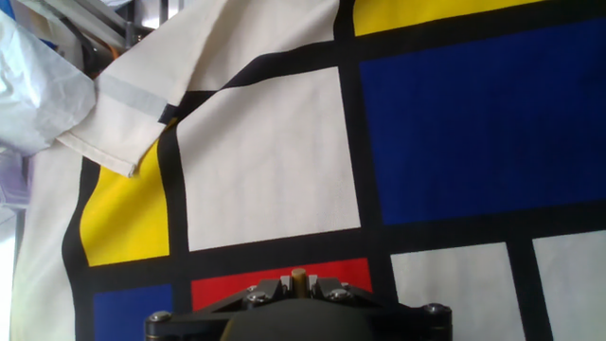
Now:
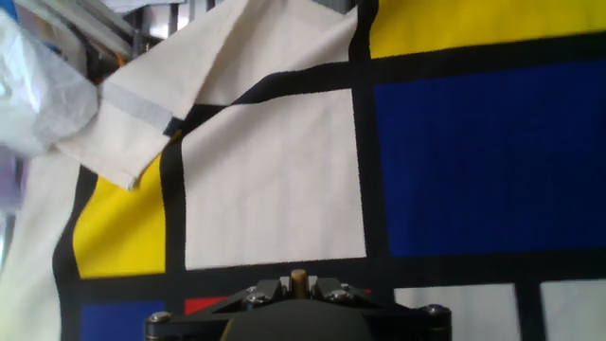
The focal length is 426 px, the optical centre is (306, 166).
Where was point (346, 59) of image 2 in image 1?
[331, 38]
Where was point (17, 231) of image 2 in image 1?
[28, 224]
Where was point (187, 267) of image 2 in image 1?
[191, 249]
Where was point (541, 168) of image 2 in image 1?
[526, 129]
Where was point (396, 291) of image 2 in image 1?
[392, 257]
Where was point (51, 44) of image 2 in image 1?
[47, 39]
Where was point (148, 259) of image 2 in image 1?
[152, 243]
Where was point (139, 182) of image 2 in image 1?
[139, 169]
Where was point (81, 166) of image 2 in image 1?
[84, 157]
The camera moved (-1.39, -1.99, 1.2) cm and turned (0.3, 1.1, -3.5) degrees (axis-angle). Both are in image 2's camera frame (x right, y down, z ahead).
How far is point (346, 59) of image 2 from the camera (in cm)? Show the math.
Same point in image 1: (331, 38)
Lens distortion: small
Corrected for the turn = (331, 38) rotated by (-0.3, -1.1, 3.5) degrees = (330, 42)
Disparity in y = 42 - 59 = -17 px
Pixels from centre = 42 - 166 = -124 px
Depth = (focal length · move down - pixels from centre · move ahead) / disparity = (426 · (-1.99) - (-124) · 1.2) / (-17) = (-847.74 - (-148.8)) / (-17) = -698.94 / (-17) = 41.1 cm
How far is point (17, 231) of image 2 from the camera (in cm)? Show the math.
Same point in image 1: (28, 224)
Lens distortion: small
Corrected for the turn = (28, 224) rotated by (-0.3, -1.1, 3.5) degrees = (13, 209)
Disparity in y = 209 - 231 = -22 px
Pixels from centre = 209 - 166 = 43 px
Depth = (focal length · move down - pixels from centre · move ahead) / disparity = (426 · (-1.99) - 43 · 1.2) / (-22) = (-847.74 - 51.6) / (-22) = -899.34 / (-22) = 40.9 cm
